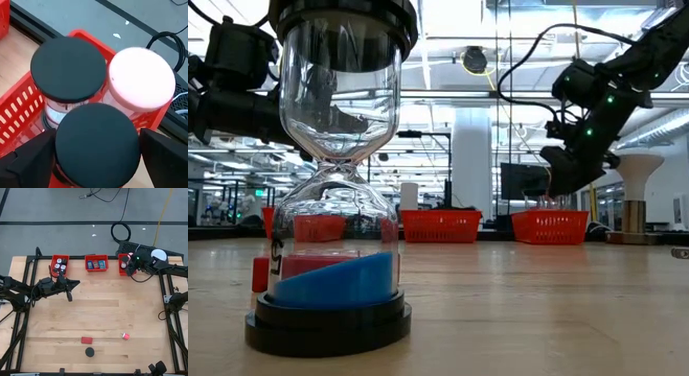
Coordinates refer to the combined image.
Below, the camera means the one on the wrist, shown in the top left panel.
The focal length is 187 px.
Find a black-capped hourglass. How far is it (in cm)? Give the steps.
Position in the image: (96, 145)
Opposite edges: (55, 147), (139, 147)
Span in pixels = 139 - 55 = 84 px
Physical span ≈ 4.1 cm
Distance from the camera = focal length * physical span / span in pixels = 187 * 4.1 / 84 = 9.1 cm
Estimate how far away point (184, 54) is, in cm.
112.4
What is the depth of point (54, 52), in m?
0.118
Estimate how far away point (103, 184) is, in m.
0.082
